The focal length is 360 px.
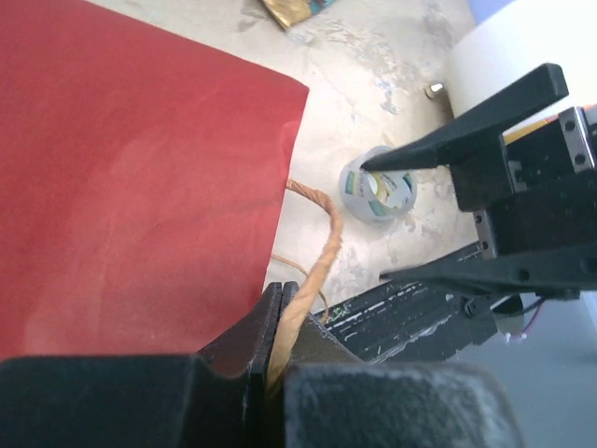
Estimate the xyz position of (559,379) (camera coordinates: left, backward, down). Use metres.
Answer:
(-0.458, -0.641, 0.272)

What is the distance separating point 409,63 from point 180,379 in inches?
27.12

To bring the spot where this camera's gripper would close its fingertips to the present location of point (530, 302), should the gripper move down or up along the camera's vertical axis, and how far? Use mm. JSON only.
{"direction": "down", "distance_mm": 102}

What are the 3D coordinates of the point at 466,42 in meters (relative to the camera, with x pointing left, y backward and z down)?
(-0.238, -0.522, -0.269)

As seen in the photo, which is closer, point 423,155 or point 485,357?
point 423,155

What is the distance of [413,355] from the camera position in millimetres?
475

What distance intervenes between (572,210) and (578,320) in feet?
2.220

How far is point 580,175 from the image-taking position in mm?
195

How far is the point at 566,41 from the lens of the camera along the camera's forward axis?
1.417 feet

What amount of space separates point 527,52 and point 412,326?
0.383m

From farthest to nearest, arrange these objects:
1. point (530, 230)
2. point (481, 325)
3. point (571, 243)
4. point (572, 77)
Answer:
point (481, 325) → point (572, 77) → point (530, 230) → point (571, 243)

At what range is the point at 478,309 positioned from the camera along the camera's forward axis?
55.6 centimetres

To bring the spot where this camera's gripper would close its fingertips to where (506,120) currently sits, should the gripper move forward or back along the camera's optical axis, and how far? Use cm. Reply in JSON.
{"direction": "forward", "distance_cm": 6.3}

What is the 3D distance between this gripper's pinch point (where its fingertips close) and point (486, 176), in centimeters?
18.0

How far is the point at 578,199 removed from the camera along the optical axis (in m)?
0.196

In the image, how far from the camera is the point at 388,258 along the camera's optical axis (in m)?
0.503

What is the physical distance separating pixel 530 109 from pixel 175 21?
38.9 centimetres

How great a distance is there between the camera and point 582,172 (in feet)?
0.637

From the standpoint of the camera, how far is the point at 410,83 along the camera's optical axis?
61.0 cm

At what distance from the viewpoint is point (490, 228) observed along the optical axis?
26.1 centimetres

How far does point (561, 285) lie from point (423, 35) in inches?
24.27

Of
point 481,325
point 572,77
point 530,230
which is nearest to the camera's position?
point 530,230

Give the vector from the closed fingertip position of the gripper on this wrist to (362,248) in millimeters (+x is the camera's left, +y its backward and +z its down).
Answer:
(-87, -335, 4)

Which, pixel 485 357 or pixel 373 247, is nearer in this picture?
pixel 373 247

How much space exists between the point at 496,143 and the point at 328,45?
0.373m

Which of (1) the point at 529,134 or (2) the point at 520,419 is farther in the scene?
(2) the point at 520,419

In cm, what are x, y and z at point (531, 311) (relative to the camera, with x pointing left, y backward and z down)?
(-38.4, -60.4, 14.1)
